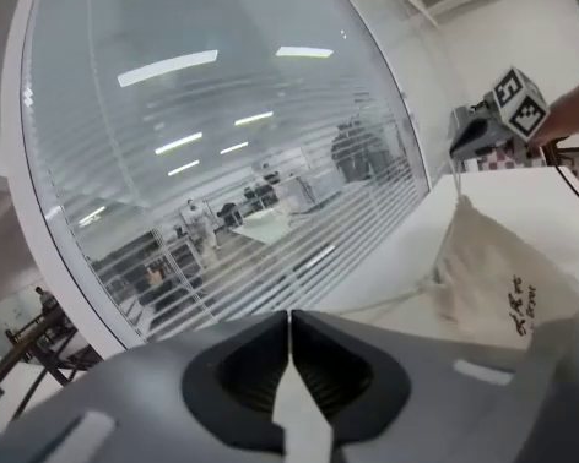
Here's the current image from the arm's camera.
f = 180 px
Is the spot at pixel (174, 88) in excess of 50 cm from the lens?
Answer:
no
How far does the spot at pixel (394, 134) sit from the spot at pixel (274, 245)? Round it. Reply in plain English.
Answer:
58 cm or so.
I'm trying to tell which is farther from the camera, the spot at pixel (394, 134) or the spot at pixel (242, 277). Reply in plain English.
Answer:
Probably the spot at pixel (394, 134).
Depth check: which is nearer the camera, the spot at pixel (274, 245) or the spot at pixel (210, 287)? Reply in plain English.
Answer:
The spot at pixel (210, 287) is closer.
